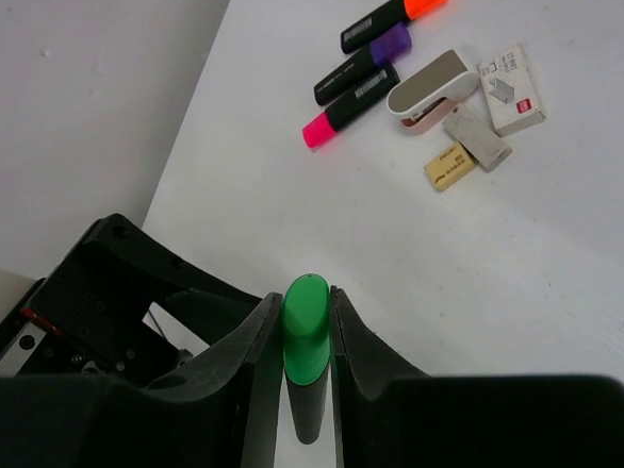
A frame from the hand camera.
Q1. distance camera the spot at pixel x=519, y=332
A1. About 270 mm.

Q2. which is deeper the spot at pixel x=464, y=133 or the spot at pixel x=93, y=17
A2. The spot at pixel x=93, y=17.

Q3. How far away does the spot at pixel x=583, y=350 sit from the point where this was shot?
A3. About 244 mm.

